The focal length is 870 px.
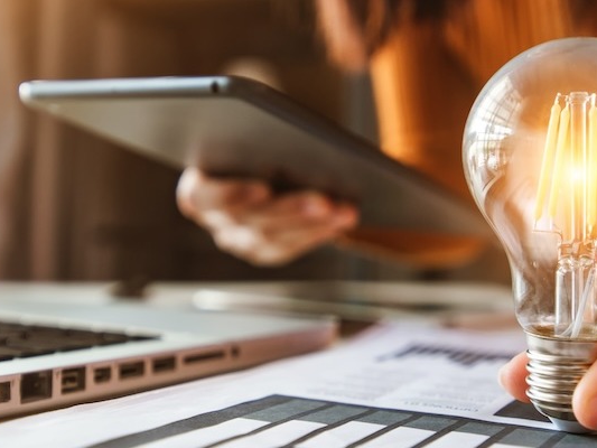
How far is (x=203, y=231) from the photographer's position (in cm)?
208

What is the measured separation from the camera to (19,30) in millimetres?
1596

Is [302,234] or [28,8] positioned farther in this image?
[28,8]

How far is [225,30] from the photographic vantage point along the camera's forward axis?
7.11ft

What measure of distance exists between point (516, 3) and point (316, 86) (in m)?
1.22

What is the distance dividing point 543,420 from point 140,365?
0.55 ft

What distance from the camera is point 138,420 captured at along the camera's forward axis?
298 mm

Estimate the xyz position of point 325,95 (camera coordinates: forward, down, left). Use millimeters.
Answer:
(2151, -318, -66)

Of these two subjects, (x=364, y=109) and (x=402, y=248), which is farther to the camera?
(x=364, y=109)

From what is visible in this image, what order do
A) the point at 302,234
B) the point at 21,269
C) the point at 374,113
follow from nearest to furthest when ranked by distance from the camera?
the point at 302,234 → the point at 21,269 → the point at 374,113

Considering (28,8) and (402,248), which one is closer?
(402,248)

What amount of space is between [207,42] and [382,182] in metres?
1.65

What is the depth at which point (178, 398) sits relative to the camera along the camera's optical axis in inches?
13.5

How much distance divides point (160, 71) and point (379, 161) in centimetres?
170

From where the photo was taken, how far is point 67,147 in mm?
1796

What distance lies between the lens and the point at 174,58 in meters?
2.20

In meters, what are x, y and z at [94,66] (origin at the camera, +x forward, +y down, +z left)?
(1.91, -0.35, 0.45)

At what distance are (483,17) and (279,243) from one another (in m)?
0.36

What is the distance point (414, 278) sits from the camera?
6.28 ft

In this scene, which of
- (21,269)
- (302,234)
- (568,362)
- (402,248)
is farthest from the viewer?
(21,269)

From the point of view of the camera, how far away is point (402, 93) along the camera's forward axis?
1.12 m

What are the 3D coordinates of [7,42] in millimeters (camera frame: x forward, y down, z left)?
(1526, -321, 514)

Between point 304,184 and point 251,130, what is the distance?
264mm
